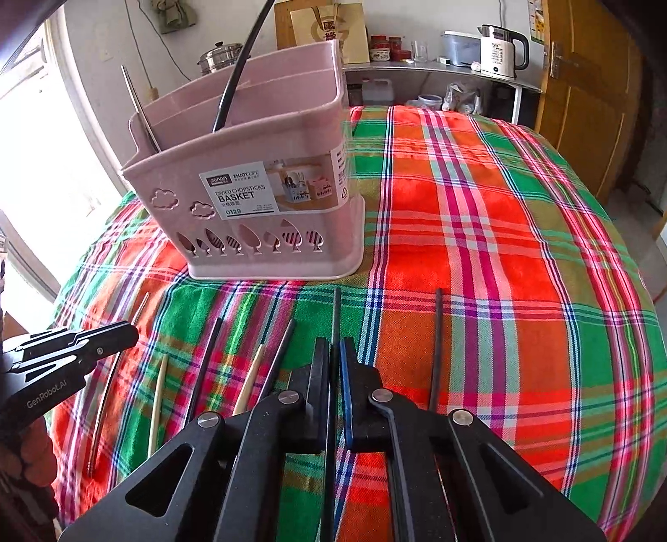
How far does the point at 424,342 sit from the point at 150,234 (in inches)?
11.80

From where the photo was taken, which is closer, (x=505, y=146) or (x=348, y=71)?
(x=505, y=146)

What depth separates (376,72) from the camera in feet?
3.320

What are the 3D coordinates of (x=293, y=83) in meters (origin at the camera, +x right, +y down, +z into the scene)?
(-0.022, -0.104, 0.114)

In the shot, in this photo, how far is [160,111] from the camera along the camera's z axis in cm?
13.9

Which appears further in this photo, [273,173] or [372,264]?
[372,264]

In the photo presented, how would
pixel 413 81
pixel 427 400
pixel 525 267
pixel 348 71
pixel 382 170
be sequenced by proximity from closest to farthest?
1. pixel 427 400
2. pixel 525 267
3. pixel 382 170
4. pixel 348 71
5. pixel 413 81

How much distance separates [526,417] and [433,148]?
289mm

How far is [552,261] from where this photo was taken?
14.8 centimetres

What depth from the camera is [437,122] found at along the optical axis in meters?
0.327

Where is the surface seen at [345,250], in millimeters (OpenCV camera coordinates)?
(7, -13, 164)

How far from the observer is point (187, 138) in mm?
140

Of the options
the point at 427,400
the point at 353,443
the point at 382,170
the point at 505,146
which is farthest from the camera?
the point at 505,146

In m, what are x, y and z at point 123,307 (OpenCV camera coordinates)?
(-0.201, 0.032, 0.184)

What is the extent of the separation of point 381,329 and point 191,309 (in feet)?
0.449

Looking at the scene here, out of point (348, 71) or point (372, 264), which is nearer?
point (372, 264)

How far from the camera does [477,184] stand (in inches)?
8.56

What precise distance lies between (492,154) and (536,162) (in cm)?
7.1

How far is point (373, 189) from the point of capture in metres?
0.227

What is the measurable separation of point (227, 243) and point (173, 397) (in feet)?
0.368

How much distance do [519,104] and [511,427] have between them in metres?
1.176

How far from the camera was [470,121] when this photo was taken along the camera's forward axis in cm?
32.6

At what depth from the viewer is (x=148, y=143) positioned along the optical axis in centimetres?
13.6
